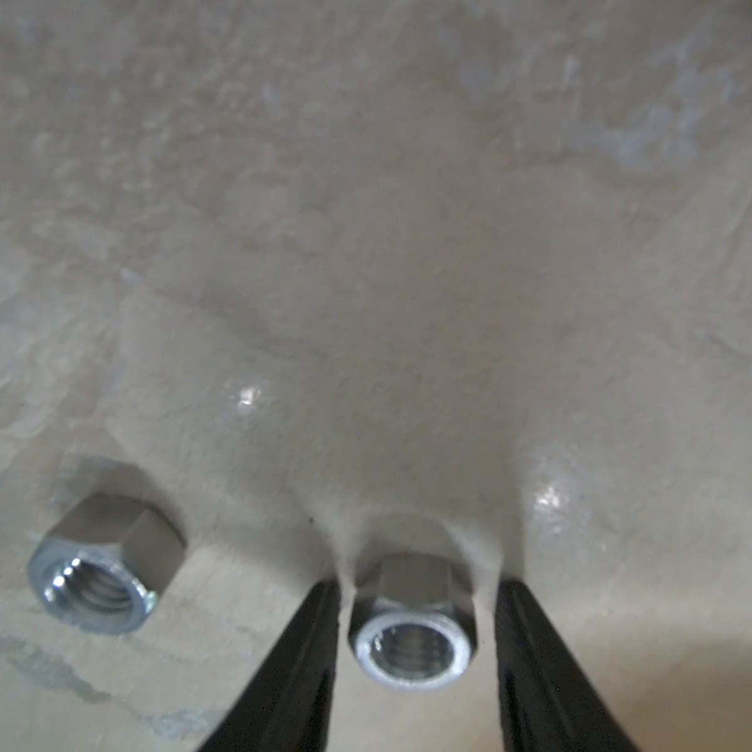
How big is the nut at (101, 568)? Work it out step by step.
True size: about 2.7 cm
Edge pixels: (68, 623), (141, 502)
Apparent size = sqrt((141 - 68)^2 + (623 - 502)^2) = 141 px
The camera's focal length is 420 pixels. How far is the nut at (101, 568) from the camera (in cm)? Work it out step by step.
Depth = focal length * true size / apparent size = 420 * 2.7 / 141 = 8.0 cm
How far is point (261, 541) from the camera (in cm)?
8.8
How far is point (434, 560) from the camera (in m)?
0.09
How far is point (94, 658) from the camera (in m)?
0.11
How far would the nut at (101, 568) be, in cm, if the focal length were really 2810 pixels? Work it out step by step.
Depth = focal length * true size / apparent size = 2810 * 2.7 / 141 = 53.8 cm
